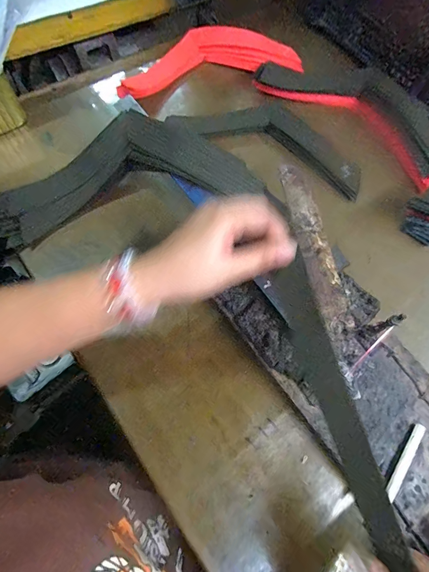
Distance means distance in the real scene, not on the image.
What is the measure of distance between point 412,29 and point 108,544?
74.0cm

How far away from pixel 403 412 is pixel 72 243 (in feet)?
1.496

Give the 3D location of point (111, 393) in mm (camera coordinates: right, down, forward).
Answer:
(-116, 121, 365)

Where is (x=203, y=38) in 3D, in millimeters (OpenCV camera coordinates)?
(-17, -404, 529)

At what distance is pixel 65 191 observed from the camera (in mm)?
430

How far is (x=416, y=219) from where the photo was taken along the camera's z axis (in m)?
0.445

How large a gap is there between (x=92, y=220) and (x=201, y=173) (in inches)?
6.55

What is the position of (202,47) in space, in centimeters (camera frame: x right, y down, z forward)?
(-2.0, -38.9, 53.1)

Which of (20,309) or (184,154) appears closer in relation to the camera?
(20,309)

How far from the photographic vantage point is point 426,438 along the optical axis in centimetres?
34.3

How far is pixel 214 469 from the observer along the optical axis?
13.73 inches

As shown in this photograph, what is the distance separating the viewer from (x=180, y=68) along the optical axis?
52.1 cm

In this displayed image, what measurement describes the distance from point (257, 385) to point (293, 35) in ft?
1.985

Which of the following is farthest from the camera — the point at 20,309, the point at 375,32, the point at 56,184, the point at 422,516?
the point at 375,32

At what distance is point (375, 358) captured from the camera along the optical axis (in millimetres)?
370

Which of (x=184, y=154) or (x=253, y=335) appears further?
(x=184, y=154)

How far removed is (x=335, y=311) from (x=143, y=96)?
42.1 centimetres

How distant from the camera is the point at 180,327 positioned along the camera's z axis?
1.312ft

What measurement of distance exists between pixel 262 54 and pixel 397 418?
57.0 centimetres

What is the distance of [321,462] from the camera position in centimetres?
35.5

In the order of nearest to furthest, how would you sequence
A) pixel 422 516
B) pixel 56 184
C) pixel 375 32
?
1. pixel 422 516
2. pixel 56 184
3. pixel 375 32

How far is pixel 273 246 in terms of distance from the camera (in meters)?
0.259

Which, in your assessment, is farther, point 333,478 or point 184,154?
point 184,154
